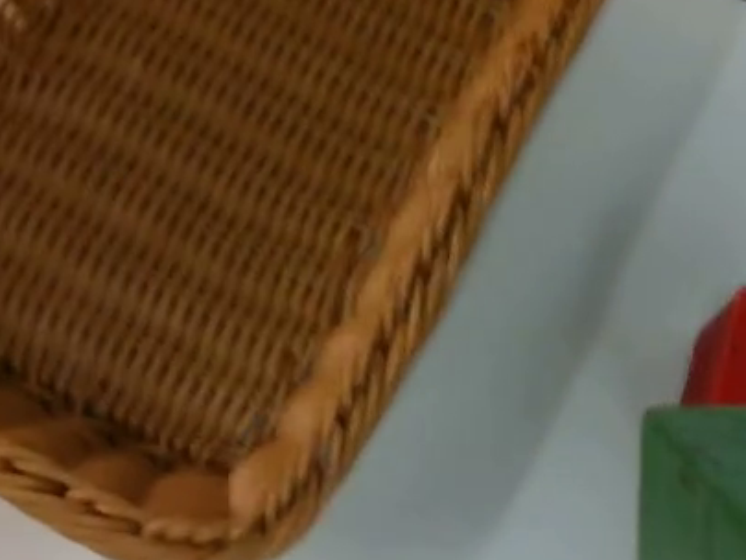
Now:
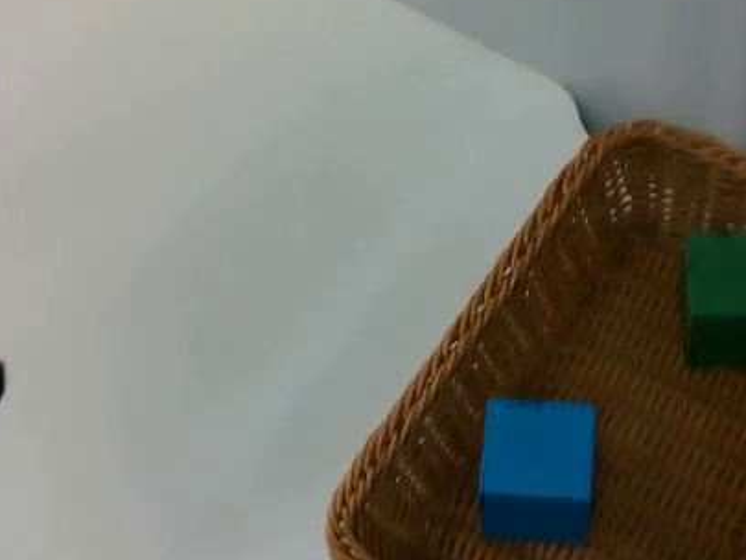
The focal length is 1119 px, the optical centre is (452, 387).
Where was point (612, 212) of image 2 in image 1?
out of view
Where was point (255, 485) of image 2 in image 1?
out of view
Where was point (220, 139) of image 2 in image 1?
out of view
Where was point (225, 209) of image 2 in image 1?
out of view
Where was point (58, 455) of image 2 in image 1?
out of view
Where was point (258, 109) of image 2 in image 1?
out of view
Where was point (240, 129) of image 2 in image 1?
out of view
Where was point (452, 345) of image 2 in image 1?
out of view
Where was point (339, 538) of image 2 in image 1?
out of view
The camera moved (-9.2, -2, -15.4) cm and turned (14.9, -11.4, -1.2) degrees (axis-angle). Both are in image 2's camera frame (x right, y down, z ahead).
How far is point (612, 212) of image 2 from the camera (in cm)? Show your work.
Same point in image 1: out of view, so can't triangulate
Depth ≈ 60.2 cm
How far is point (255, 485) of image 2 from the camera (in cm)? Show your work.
Same point in image 1: out of view, so can't triangulate
Depth ≈ 57.6 cm
